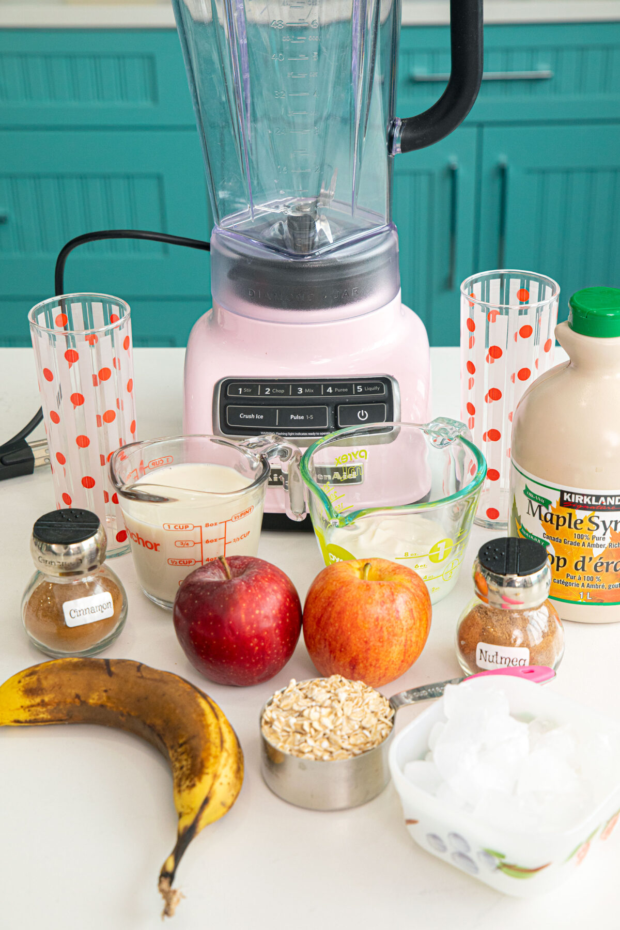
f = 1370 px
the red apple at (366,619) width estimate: 3.1 inches
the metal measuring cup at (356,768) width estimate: 3.0 inches
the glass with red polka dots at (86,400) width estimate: 2.5 inches
